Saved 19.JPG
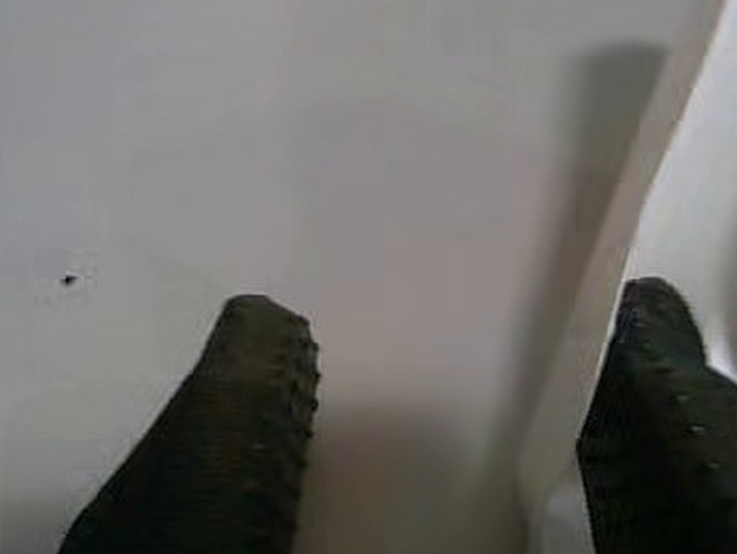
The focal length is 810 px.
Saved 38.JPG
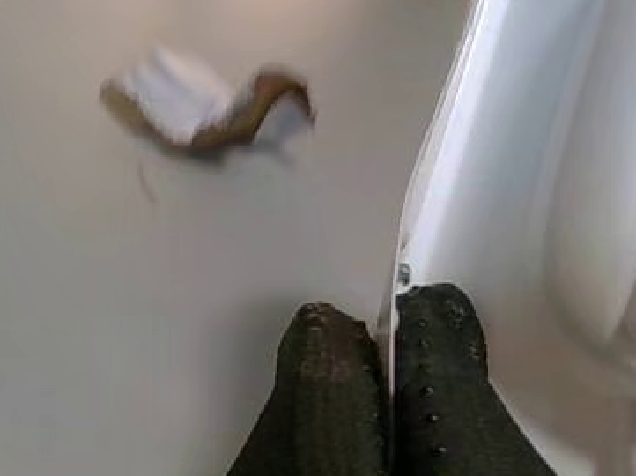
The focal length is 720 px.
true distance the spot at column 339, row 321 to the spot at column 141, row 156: 203 millimeters
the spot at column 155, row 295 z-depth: 213 millimeters
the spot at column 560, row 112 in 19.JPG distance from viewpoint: 144 millimeters
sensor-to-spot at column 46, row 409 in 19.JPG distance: 115 millimeters
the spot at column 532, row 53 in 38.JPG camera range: 116 millimeters
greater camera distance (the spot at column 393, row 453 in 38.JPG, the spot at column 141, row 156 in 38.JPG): the spot at column 141, row 156 in 38.JPG
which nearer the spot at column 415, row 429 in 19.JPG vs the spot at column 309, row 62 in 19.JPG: the spot at column 415, row 429 in 19.JPG
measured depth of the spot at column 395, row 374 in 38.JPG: 77 millimeters
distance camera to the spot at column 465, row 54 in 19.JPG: 157 millimeters
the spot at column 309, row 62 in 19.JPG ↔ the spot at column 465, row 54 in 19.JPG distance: 30 millimeters
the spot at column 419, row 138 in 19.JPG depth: 144 millimeters
